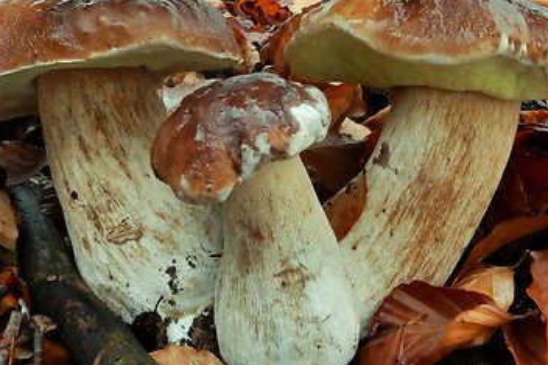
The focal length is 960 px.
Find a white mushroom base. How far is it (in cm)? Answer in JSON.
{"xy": [125, 197], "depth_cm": 49.0}
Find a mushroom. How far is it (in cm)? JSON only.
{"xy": [95, 120], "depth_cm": 48.9}
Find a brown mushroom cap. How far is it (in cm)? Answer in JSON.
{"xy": [450, 42], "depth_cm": 40.4}
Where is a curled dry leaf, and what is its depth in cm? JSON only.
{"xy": [416, 339], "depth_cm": 45.1}
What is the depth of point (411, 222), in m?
0.475
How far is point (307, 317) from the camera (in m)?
0.443
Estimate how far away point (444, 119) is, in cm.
47.2
